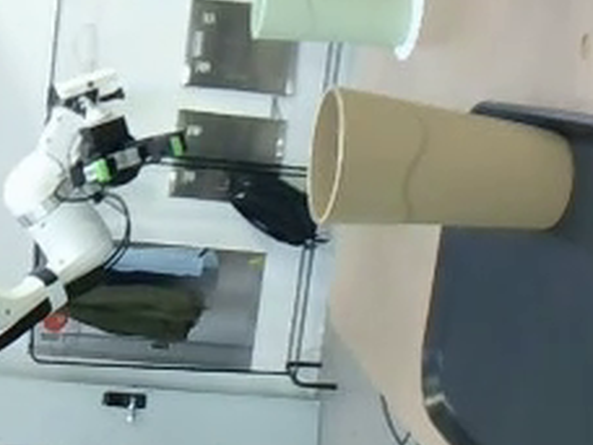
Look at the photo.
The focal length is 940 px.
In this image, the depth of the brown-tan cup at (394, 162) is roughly 21.6 in.
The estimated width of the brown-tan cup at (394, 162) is 2.7 in.
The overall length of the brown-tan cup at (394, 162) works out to 6.6 in.
